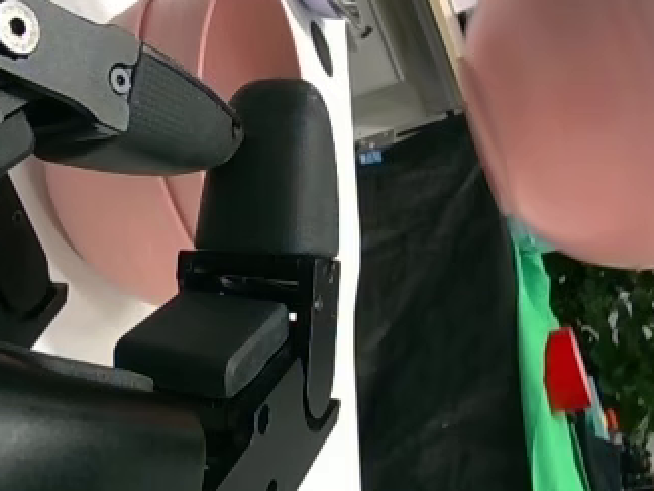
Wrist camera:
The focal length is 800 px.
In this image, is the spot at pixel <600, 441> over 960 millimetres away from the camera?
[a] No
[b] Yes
b
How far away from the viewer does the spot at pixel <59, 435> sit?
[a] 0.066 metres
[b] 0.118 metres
a
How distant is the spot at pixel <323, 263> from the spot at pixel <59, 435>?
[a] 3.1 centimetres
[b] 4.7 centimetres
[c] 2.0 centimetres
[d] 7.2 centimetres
d
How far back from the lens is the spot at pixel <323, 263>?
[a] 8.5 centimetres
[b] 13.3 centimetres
b
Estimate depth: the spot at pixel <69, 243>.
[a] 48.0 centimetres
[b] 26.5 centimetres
b
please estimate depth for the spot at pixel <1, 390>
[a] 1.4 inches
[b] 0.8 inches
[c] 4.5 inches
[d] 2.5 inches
d
